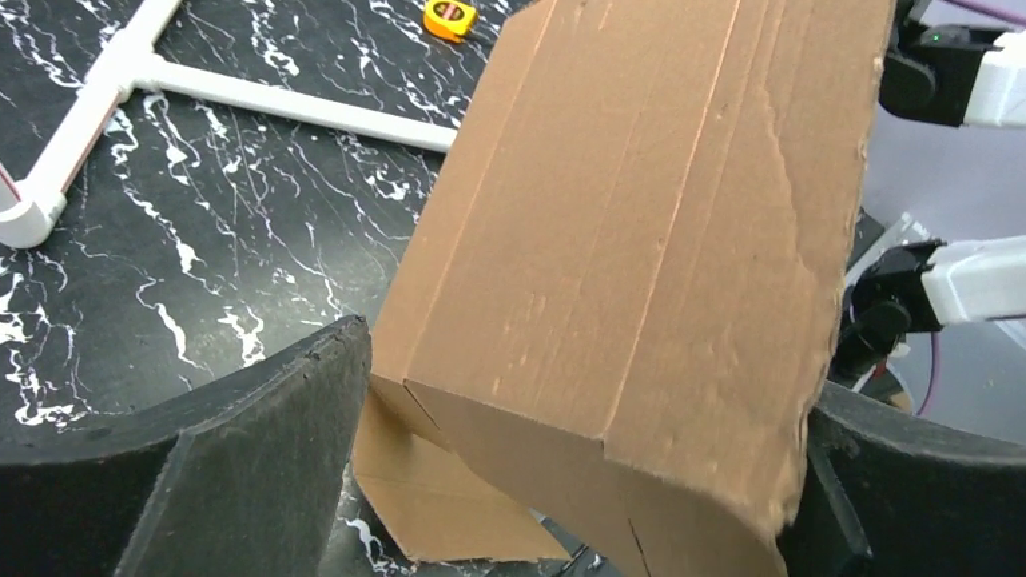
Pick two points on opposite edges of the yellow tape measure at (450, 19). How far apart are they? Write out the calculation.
Real size ≈ 5.9 cm
Edges: (425, 10), (471, 27)
Size in pixels = √((471 - 425)² + (27 - 10)²) = 49 px
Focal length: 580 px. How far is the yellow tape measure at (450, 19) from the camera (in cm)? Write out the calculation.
Distance = focal length × real size / size in pixels = 580 × 5.9 / 49 = 69.8 cm
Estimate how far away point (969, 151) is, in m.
0.696
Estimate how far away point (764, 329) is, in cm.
9.4
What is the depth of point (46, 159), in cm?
45.4
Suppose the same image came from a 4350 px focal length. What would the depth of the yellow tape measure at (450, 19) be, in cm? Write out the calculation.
Distance = focal length × real size / size in pixels = 4350 × 5.9 / 49 = 523.8 cm
